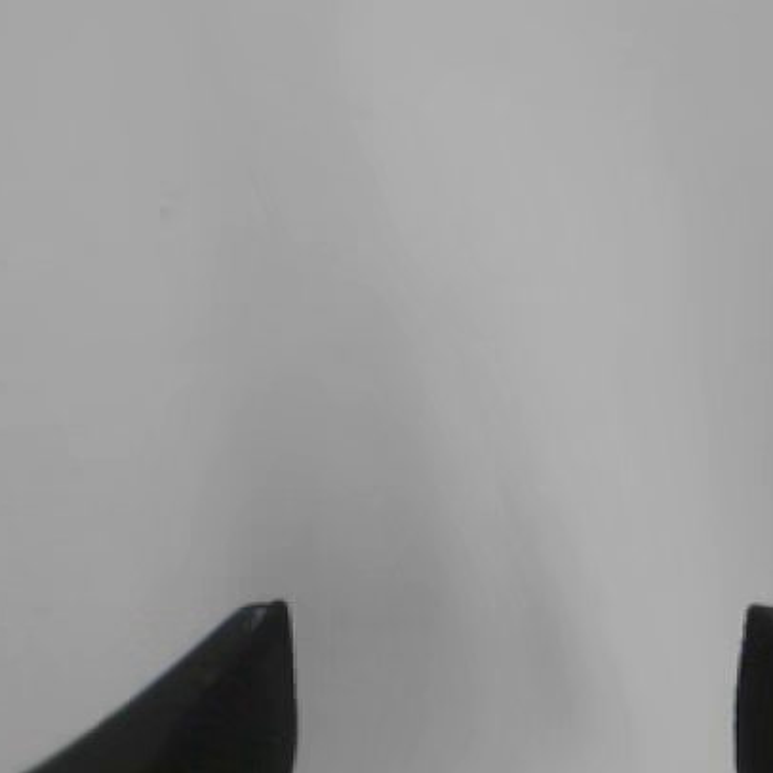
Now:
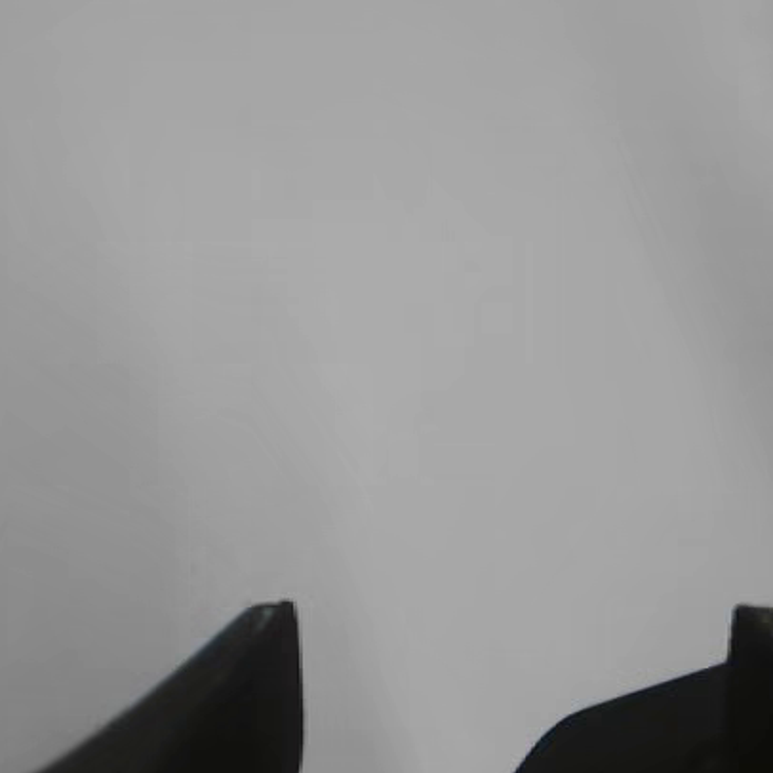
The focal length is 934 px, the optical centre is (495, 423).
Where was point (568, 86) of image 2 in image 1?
[660, 246]
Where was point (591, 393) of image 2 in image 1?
[645, 769]
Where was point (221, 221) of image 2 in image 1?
[162, 502]
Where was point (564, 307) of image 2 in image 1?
[620, 625]
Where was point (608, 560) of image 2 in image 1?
out of view
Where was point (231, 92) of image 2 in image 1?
[189, 291]
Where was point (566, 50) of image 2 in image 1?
[664, 183]
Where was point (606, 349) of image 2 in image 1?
[674, 695]
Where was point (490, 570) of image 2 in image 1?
out of view
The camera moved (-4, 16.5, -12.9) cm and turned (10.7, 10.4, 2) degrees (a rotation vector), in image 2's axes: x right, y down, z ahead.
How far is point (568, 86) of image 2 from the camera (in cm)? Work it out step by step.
Match in image 1: (660, 246)
Lens distortion: small
Corrected for the turn = (660, 246) rotated by (-10.7, -10.4, -2) degrees = (484, 422)
Disparity in y = 422 - 86 = 336 px
Pixels from centre = 422 - 423 = -1 px
Depth = (focal length * move down - pixels from centre * move ahead) / disparity = (934 * 16.5 - (-1) * (-12.9)) / 336 = (15411 - 12.9) / 336 = 15398.1 / 336 = 45.8 cm
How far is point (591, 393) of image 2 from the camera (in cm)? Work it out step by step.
Match in image 1: (645, 769)
Lens distortion: small
Corrected for the turn = (645, 769) rotated by (-10.7, -10.4, -2) degrees = (496, 975)
Disparity in y = 975 - 393 = 582 px
Pixels from centre = 975 - 423 = 552 px
Depth = (focal length * move down - pixels from centre * move ahead) / disparity = (934 * 16.5 - 552 * (-12.9)) / 582 = (15411 - (-7120.8)) / 582 = 22531.8 / 582 = 38.7 cm
